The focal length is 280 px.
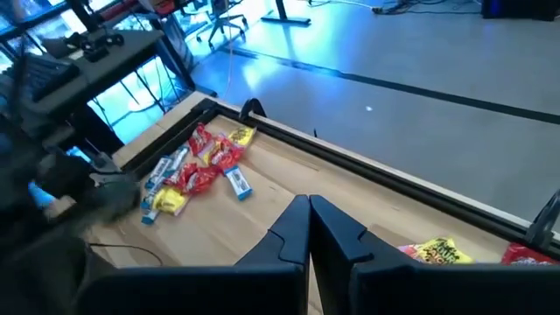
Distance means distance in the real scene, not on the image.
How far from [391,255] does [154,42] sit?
113.8 cm

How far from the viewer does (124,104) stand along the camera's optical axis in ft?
9.531

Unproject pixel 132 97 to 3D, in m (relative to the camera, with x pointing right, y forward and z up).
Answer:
(-1.555, 2.871, 0.619)

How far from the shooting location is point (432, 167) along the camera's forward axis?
4.955 feet

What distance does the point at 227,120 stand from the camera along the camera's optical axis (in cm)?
76.6

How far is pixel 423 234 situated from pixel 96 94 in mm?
976

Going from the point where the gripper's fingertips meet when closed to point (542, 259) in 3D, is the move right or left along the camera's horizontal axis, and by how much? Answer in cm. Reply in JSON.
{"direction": "right", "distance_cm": 31.4}

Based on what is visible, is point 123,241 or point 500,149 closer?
point 123,241

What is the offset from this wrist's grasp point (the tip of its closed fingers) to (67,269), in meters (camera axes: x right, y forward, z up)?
(-0.169, 0.095, -0.062)

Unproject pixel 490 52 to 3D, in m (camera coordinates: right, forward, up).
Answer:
(1.481, 2.025, 0.767)

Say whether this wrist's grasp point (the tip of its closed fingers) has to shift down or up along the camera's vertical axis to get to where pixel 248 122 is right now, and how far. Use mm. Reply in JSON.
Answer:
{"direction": "up", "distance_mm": 111}

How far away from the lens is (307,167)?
1.892 ft

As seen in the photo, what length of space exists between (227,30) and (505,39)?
2993 millimetres

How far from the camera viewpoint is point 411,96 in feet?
6.367

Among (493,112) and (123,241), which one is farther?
(493,112)

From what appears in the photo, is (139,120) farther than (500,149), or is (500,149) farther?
(139,120)

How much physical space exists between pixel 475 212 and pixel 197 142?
600 millimetres

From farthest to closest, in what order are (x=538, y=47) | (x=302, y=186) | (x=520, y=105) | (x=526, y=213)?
(x=538, y=47) > (x=520, y=105) > (x=526, y=213) > (x=302, y=186)

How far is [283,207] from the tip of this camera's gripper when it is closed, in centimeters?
42.6

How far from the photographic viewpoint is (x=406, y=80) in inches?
81.97

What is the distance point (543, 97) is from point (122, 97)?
347.0cm

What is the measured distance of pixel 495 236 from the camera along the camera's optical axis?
1.303 feet

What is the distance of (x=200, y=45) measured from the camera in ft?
11.780

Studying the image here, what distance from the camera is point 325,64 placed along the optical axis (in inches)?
100.74

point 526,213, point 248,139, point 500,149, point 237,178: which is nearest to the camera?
point 237,178

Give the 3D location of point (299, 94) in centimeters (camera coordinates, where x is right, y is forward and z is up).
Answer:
(12.0, 234.4, 53.1)

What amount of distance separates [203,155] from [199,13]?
350.1 cm
